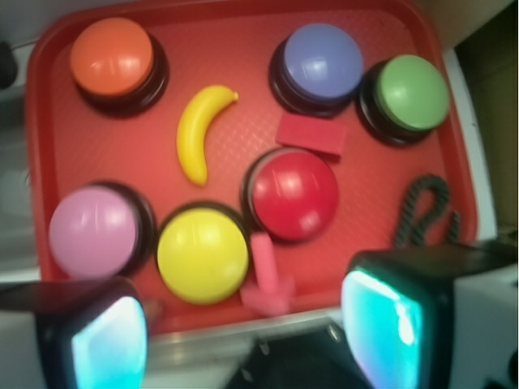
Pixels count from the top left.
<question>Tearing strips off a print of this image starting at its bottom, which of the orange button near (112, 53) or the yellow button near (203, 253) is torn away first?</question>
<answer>the yellow button</answer>
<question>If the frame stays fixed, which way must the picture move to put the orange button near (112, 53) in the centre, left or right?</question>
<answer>right</answer>
